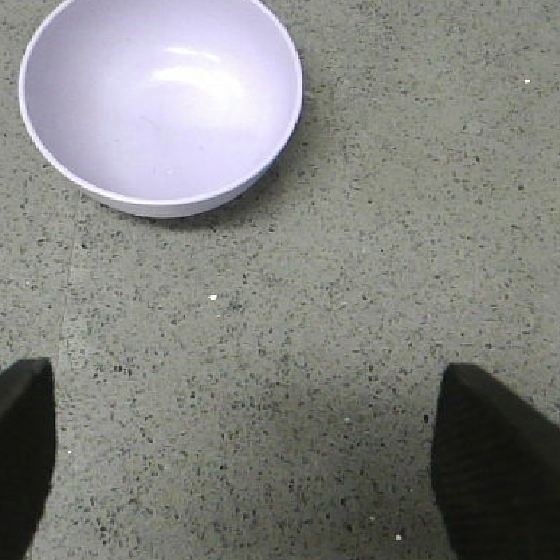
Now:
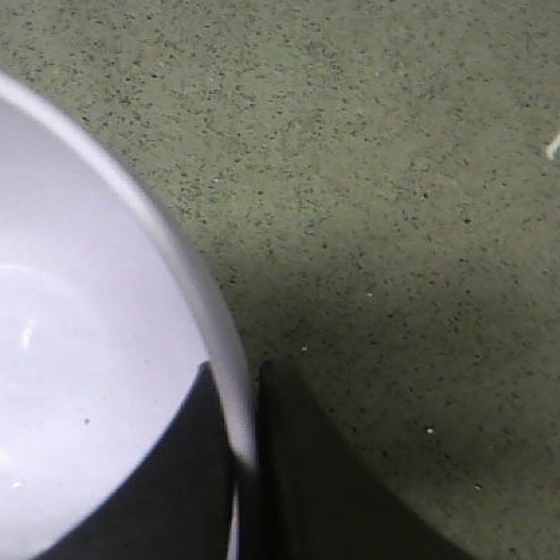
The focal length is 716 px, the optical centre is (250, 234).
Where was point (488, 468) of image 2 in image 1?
hidden
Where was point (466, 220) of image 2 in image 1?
[520, 187]
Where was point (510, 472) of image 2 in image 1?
hidden
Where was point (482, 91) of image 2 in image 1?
[540, 62]
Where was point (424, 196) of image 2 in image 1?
[477, 159]
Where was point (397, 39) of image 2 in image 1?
[454, 6]
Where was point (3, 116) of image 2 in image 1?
moved
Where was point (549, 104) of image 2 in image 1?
out of view
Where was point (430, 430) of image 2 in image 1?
hidden
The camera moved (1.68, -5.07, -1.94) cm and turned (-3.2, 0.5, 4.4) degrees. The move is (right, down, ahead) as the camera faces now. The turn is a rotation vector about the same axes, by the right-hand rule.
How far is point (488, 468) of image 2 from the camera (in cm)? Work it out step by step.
Match in image 1: hidden, so can't triangulate
Depth by eye ≈ 36.1 cm
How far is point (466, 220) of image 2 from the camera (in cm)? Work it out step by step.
Match in image 1: (520, 187)
Lens distortion: small
Without the rotation = (520, 187) rotated by (3.2, -0.5, -4.4) degrees = (509, 126)
Shift in y = 126 − 220 = -94 px
Pixels from centre = 126 − 234 = -108 px
Depth = (focal length × move down − pixels from centre × move ahead) / shift = (716 × (-5.07) − (-108) × (-1.94)) / (-94) = (-3630.12 − 209.52) / (-94) = -3839.64 / (-94) = 40.8 cm
